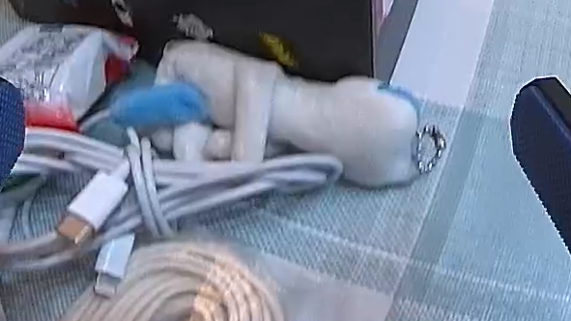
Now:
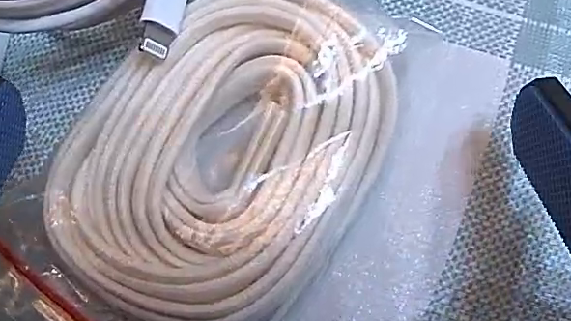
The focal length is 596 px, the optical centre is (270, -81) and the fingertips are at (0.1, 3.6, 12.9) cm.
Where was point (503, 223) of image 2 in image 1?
out of view
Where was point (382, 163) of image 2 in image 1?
out of view
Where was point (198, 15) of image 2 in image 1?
[137, 265]
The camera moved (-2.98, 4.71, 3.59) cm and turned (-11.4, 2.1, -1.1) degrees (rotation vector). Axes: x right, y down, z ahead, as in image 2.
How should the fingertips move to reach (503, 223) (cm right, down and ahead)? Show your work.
In image 1: out of view, so can't triangulate
Estimated depth ~ 11.0 cm
Right of the camera ~ 5.1 cm
Down from the camera ~ 6.6 cm
Offset = (right, down, depth) - fingertips = (5.1, 6.6, 11.0) - (0.1, 3.6, 12.9) = (5.0, 3.0, -1.9) cm
Between the fingers? no
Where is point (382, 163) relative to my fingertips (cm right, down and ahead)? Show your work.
In image 1: out of view, so can't triangulate
Estimated depth ~ 11.5 cm
Right of the camera ~ 2.3 cm
Down from the camera ~ 5.1 cm
Offset = (right, down, depth) - fingertips = (2.3, 5.1, 11.5) - (0.1, 3.6, 12.9) = (2.2, 1.5, -1.4) cm
Between the fingers? maybe
